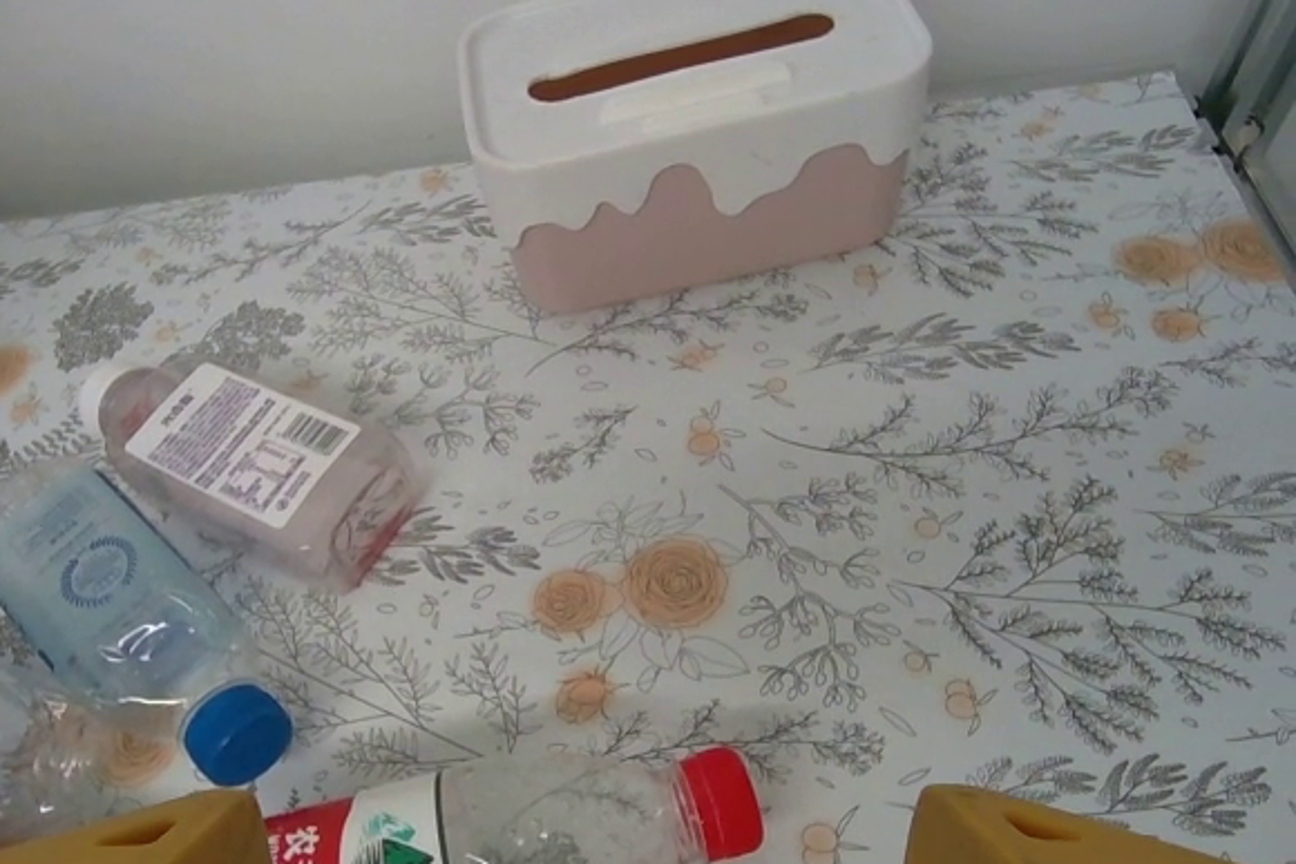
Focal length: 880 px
Operator: I'm wondering whether the pink bottle at (x=275, y=474) is less wide than 10 centimetres.
Robot: yep
